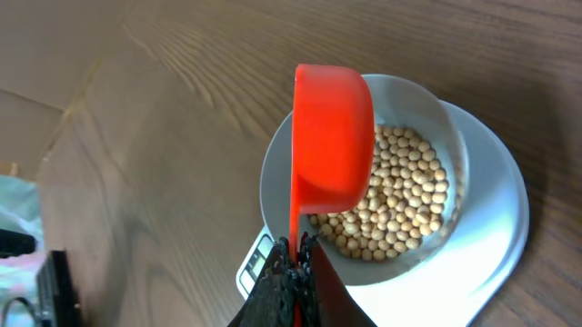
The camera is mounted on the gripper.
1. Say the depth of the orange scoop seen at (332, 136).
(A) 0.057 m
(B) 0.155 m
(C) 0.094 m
C
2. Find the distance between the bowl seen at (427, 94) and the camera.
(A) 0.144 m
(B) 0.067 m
A
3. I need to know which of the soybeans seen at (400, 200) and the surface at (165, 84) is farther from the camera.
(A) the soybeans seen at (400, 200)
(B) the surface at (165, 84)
B
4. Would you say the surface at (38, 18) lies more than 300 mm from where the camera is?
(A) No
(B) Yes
B
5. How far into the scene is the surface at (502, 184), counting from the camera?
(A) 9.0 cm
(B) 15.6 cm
B
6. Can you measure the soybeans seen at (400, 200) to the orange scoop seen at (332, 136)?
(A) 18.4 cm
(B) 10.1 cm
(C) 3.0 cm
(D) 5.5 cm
B
